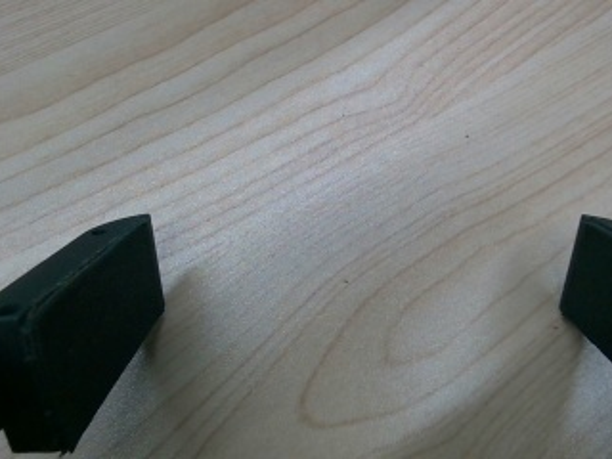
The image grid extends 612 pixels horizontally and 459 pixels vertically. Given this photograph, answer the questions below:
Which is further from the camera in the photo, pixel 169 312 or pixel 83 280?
pixel 169 312

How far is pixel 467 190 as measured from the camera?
0.142 metres

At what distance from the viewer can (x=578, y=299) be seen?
9.1 cm

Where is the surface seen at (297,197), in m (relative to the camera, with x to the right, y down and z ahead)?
(-0.003, -0.011, 0.144)

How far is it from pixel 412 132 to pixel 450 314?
69 mm

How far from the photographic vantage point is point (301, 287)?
0.130 meters

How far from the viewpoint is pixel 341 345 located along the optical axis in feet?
0.399

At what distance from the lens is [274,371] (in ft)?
0.391

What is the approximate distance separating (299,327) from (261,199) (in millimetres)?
46

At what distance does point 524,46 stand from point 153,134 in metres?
0.156

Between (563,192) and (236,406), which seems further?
(563,192)

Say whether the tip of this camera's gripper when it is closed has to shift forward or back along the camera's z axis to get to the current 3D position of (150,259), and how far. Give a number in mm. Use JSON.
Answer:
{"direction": "back", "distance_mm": 19}

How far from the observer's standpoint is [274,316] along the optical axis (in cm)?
12.6

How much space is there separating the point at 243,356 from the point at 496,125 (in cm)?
12.3

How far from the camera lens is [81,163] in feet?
0.503

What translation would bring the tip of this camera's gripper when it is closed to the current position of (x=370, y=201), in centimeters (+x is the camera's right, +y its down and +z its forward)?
(0.6, -1.2, 3.1)

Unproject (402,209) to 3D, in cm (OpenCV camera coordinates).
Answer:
(3.3, -0.7, 14.0)

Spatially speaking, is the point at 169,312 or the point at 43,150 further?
the point at 43,150

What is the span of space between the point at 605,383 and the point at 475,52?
0.434 feet

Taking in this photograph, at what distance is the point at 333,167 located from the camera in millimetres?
149

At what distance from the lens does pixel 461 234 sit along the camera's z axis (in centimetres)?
13.5

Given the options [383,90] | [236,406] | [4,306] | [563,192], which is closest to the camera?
[4,306]

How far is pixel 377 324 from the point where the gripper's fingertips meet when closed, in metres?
0.030

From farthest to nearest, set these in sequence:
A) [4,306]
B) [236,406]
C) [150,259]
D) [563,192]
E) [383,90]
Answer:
1. [383,90]
2. [563,192]
3. [236,406]
4. [150,259]
5. [4,306]

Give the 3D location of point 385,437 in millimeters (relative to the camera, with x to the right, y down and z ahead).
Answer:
(21, 56, 111)

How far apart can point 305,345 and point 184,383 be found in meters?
0.036

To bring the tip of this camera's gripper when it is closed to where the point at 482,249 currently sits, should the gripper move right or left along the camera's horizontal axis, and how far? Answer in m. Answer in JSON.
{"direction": "right", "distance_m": 0.042}
